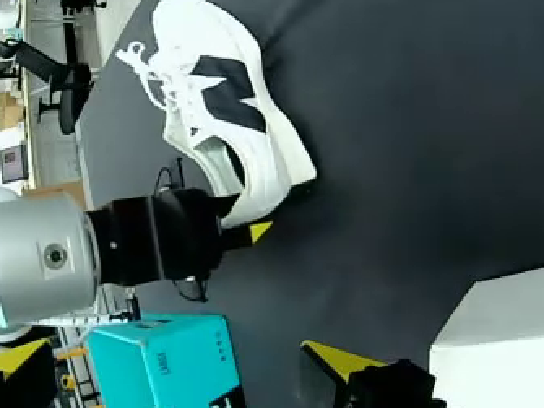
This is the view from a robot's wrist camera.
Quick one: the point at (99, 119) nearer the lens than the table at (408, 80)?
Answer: No
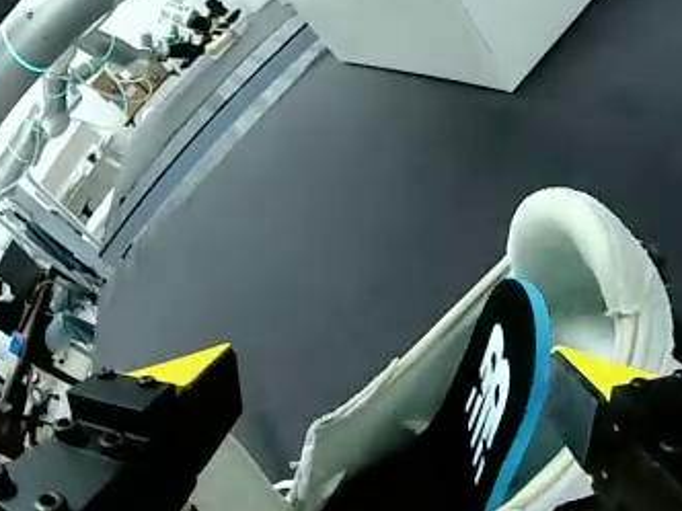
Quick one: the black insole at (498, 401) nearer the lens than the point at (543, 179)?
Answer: Yes
